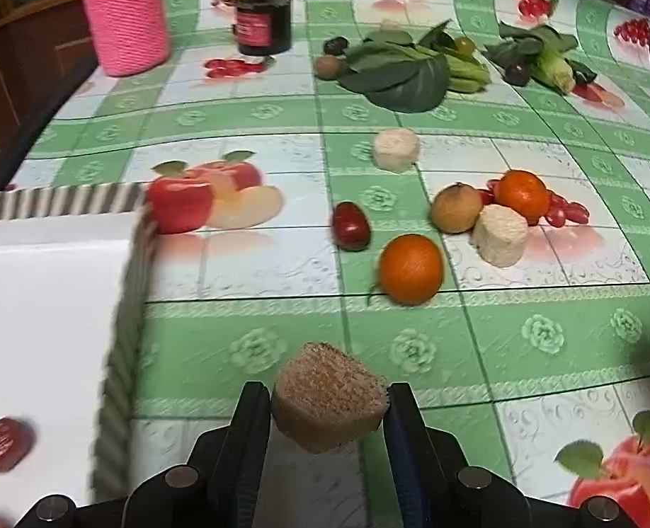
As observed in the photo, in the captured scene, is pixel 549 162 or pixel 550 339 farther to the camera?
pixel 549 162

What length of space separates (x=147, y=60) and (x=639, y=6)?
1.58m

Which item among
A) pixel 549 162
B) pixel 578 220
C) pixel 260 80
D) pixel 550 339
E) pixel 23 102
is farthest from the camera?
pixel 23 102

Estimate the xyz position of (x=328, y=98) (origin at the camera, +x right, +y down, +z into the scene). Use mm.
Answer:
(3, -135, 338)

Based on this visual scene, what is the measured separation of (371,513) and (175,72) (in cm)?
40.5

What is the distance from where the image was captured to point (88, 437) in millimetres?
149

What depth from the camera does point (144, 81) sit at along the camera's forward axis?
375 mm

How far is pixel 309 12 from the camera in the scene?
1.587ft

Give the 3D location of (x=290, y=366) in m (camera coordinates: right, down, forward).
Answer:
(-0.009, 0.028, 0.117)

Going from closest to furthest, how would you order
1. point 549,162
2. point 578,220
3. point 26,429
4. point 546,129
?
point 26,429 → point 578,220 → point 549,162 → point 546,129

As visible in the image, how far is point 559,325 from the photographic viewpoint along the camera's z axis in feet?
0.64

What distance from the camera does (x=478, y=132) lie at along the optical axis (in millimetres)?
311

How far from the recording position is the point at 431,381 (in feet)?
0.58

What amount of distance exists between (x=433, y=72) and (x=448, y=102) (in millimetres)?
30

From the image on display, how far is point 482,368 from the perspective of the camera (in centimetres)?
18.1

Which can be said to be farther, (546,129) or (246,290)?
(546,129)

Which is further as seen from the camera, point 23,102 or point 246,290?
point 23,102

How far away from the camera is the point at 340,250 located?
0.23 m

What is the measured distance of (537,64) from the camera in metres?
0.38

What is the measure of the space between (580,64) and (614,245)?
28.5 cm

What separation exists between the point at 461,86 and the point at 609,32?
40.2cm

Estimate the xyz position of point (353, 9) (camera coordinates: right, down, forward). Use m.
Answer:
(0.036, -0.323, 0.486)

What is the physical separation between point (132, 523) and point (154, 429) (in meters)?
0.11
